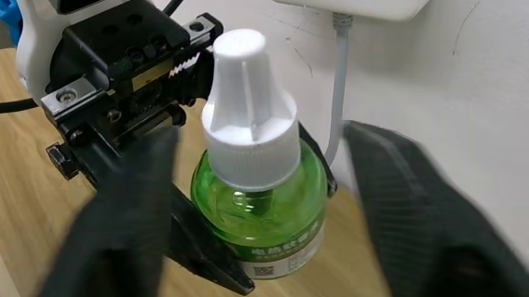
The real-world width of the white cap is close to 0.024 meters.
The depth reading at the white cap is 0.088 meters.
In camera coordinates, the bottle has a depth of 0.096 meters.
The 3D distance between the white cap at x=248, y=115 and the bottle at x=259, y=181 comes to 0.020 meters.
